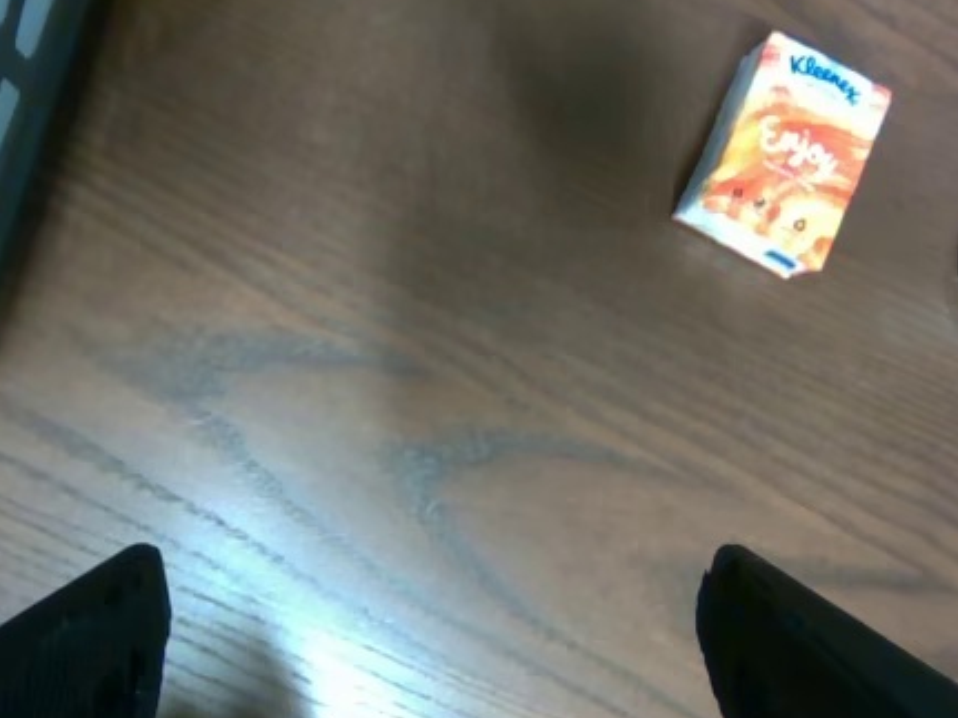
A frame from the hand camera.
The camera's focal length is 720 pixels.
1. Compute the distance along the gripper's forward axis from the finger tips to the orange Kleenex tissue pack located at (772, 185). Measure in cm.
17.6 cm
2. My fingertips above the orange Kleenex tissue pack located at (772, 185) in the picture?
No
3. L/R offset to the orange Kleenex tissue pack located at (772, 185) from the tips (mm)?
Right by 119 mm
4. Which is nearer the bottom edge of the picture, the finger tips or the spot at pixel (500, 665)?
The spot at pixel (500, 665)
